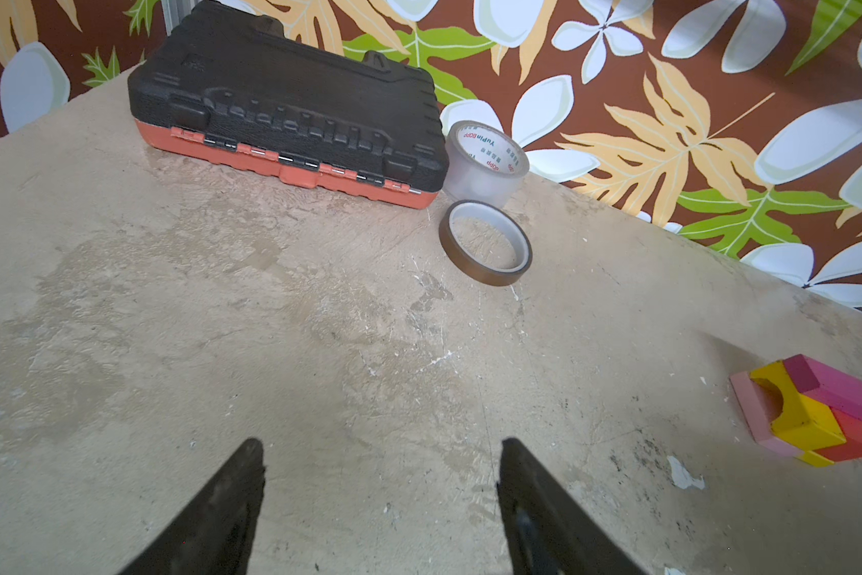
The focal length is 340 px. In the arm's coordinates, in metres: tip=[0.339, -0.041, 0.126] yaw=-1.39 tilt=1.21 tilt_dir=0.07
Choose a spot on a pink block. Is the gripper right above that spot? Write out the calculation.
Pink block: pixel (760, 405)
Where the gripper would land: (315, 525)
Gap right in the image: about 0.375 m
Gap up in the image: about 0.085 m
Image right, in the arm's axes = (cos(yaw), sin(yaw)) = (cos(-1.39), sin(-1.39)) = (0.180, -0.984)
Image up, in the arm's axes = (-sin(yaw), cos(yaw)) = (0.984, 0.180)
Move = gap right * image right + gap up * image up = 0.375 * (0.180, -0.984) + 0.085 * (0.984, 0.180) = (0.151, -0.354) m
Goal = tip + move = (0.339, -0.041) + (0.151, -0.354) = (0.490, -0.395) m
Distance to move = sqrt(0.151^2 + (-0.354)^2) = 0.385 m
Lined up (within 0.02 m)? 0.385 >= 0.02, so no
